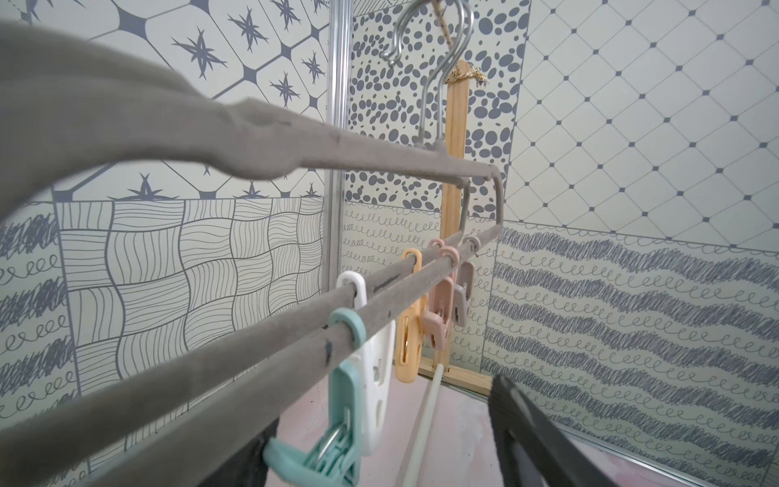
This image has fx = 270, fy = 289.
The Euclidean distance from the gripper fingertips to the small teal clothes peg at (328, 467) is 3 centimeters.
